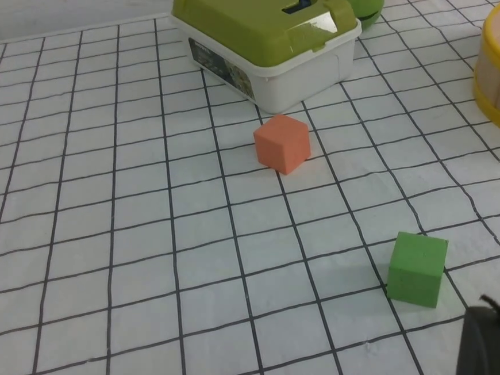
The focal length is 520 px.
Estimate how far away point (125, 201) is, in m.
0.457
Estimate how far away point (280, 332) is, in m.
0.349
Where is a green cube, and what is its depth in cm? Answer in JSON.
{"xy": [420, 251], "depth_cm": 34.8}
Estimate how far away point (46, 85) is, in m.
0.614
